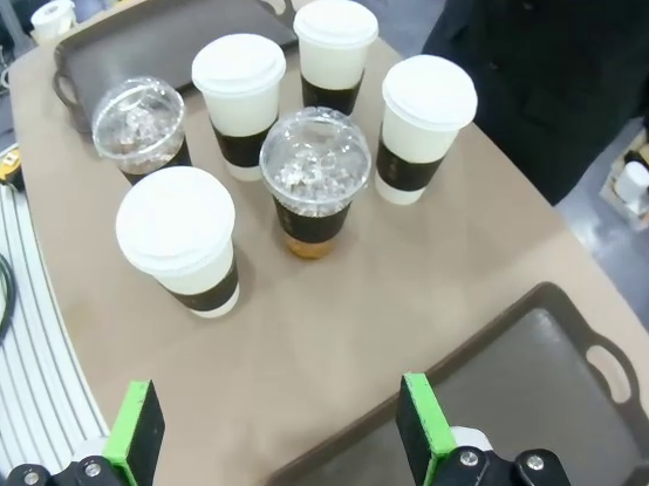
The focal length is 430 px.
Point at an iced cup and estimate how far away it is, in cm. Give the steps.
Position in the image: (315, 158)
Edges: (273, 196), (371, 163)
Apparent size = √((371 − 273)² + (196 − 163)²) = 103 px
Physical size ≈ 8.2 cm
Depth = focal length × physical size ÷ apparent size = 430 × 8.2 ÷ 103 = 34.2 cm
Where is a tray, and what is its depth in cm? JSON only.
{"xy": [520, 383], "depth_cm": 41.2}
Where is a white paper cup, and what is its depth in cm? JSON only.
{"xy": [177, 216], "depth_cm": 28.9}
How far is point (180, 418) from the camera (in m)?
0.382
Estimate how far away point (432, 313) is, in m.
0.445
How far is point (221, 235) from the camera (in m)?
0.292
